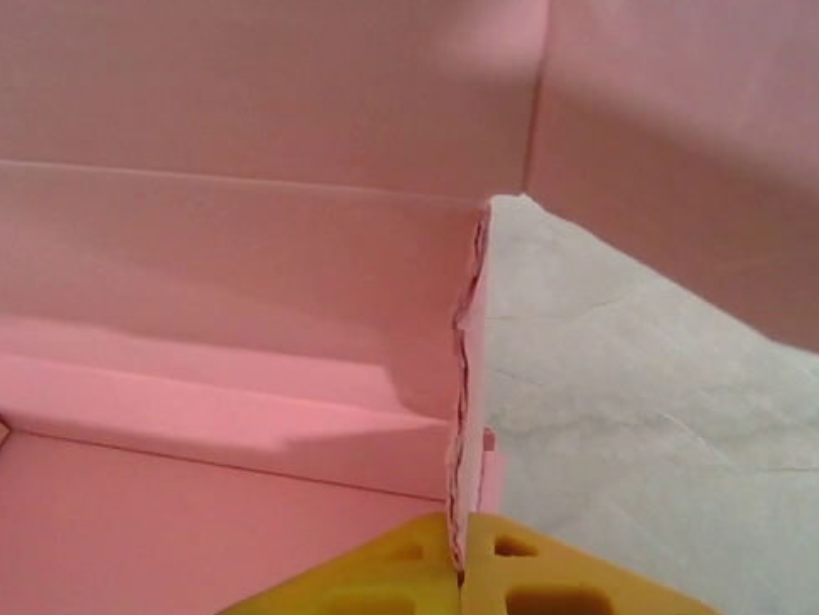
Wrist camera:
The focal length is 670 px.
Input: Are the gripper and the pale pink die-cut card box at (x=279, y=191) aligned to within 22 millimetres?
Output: No
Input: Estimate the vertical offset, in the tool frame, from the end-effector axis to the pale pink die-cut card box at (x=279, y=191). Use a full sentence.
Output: The up/down move of the end effector in its own frame that lines it up with the pale pink die-cut card box at (x=279, y=191) is 45 millimetres up.
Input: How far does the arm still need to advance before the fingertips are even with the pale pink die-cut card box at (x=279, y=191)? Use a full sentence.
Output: For the fingertips to be even with the pale pink die-cut card box at (x=279, y=191), the arm must advance 24 millimetres.
